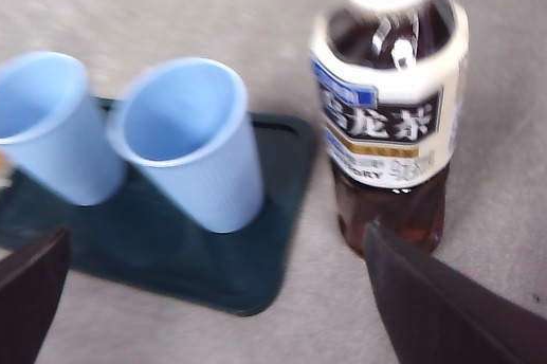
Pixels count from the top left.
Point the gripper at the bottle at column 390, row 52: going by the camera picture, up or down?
I'd say up.
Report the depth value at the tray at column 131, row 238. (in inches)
Looks like 14.2 inches.
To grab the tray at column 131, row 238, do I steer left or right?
Left for the tray at column 131, row 238.
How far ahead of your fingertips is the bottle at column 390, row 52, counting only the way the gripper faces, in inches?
I'd say 2.8 inches.
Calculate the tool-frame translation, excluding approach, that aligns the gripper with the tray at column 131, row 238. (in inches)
Shift 2.5 inches left and 5.4 inches down.
